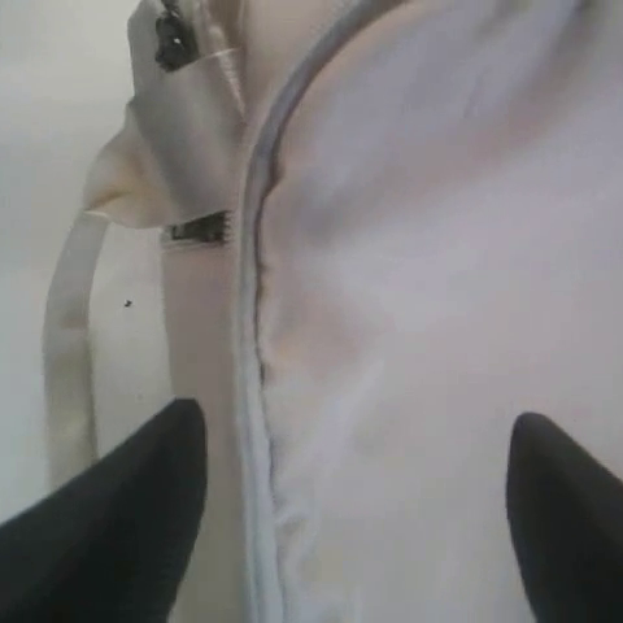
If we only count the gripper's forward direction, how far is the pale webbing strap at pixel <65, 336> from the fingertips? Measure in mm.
169 mm or so.
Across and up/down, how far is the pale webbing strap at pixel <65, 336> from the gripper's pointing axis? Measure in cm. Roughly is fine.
It's 13 cm to the left and 5 cm down.
